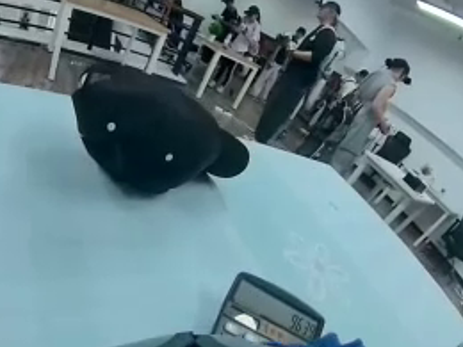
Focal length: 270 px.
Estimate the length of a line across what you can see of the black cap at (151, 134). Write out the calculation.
Actual size ~ 12.9 cm
Edge pixels: (111, 177), (188, 96)
Size in pixels = sqrt((188 - 111)**2 + (177 - 96)**2) = 112 px
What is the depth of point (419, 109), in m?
3.863
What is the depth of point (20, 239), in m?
0.235
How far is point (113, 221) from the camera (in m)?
0.306
